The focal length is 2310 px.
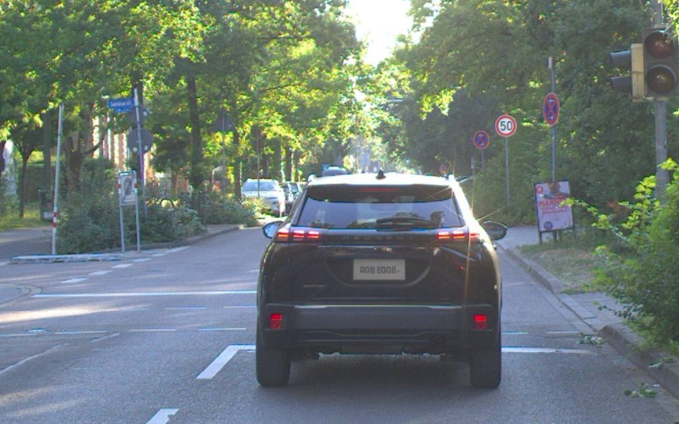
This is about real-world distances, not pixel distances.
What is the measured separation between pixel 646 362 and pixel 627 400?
8.60ft

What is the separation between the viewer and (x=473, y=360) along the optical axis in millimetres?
16250

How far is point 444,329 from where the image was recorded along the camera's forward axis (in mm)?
15598

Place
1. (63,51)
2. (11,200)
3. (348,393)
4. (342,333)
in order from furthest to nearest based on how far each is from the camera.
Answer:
(11,200), (63,51), (348,393), (342,333)

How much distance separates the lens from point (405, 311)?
1566 centimetres

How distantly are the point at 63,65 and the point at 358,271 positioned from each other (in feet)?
127

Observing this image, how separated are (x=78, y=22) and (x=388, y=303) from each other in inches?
1550

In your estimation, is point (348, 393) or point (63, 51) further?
point (63, 51)

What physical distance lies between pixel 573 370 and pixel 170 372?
3.32 meters

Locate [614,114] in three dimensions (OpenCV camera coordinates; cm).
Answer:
(440, -156, 3693)

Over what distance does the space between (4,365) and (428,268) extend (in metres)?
5.53

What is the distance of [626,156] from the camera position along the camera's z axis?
3831 cm

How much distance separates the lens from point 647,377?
731 inches

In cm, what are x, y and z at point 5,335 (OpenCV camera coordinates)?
(-348, 128, 2423)

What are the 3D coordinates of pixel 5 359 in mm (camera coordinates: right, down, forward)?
(-2979, 1305, 20760)

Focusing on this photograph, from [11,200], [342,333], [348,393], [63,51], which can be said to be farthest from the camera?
[11,200]

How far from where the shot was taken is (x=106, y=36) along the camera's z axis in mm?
54122

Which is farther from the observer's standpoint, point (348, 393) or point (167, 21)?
point (167, 21)

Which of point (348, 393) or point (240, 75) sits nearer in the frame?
point (348, 393)

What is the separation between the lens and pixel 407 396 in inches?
650

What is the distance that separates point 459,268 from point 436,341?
0.54 meters

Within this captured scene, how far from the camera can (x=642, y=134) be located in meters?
36.9

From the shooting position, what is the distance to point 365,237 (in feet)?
51.8
